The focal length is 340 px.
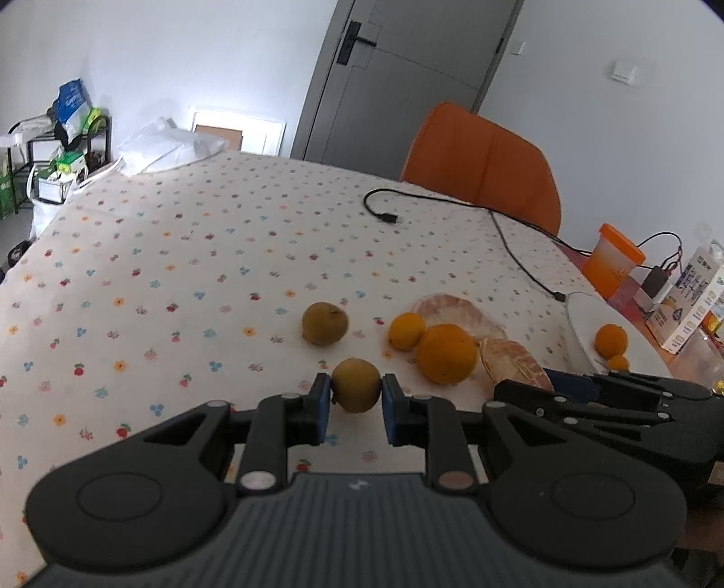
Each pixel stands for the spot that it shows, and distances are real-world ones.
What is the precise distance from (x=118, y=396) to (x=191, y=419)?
3.46 inches

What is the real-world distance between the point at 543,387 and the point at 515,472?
154 mm

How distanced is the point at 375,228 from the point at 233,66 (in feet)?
4.747

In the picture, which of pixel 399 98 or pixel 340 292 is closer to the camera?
pixel 340 292

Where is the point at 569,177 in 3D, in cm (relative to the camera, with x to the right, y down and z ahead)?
(76.9, -43.6, 102.4)

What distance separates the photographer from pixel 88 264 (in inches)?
7.19

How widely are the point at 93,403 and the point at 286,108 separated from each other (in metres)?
1.626

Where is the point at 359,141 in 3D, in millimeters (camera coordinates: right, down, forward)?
(-10, -775, 1587)

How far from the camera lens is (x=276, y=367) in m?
0.181

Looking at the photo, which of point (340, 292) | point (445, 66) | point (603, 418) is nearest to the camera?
point (603, 418)

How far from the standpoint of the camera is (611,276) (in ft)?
1.503

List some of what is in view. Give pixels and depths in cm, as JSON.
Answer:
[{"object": "table", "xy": [189, 253], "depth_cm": 22.9}, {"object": "small brown-green fruit", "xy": [356, 385], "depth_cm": 14.0}]

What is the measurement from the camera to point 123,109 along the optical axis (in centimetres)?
117.0

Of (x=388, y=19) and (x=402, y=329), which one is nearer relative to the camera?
(x=402, y=329)

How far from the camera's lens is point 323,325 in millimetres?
193

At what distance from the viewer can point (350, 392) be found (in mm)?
140

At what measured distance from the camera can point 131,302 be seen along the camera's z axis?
175 mm

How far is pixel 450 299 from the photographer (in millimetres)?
254
